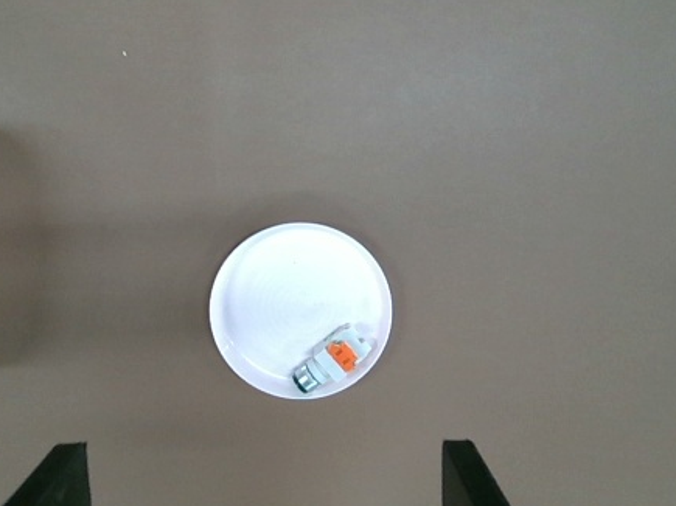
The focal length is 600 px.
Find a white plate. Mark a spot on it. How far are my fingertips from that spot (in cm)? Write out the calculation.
Where the fingertips would meet: pixel (265, 450), depth ≈ 16.4 cm
White plate: pixel (299, 280), depth ≈ 61.7 cm
Forward = object depth - fingertip depth = 61.7 - 16.4 = 45.3 cm
Right of the fingertips ≈ 0.5 cm
Down from the fingertips ≈ -1.1 cm
Straight-line distance = √(forward² + right² + down²) = √(45.3² + 0.5² + (-1.1)²) = 45.3 cm
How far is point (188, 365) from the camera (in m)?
0.637
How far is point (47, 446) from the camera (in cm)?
65.1
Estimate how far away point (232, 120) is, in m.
0.599
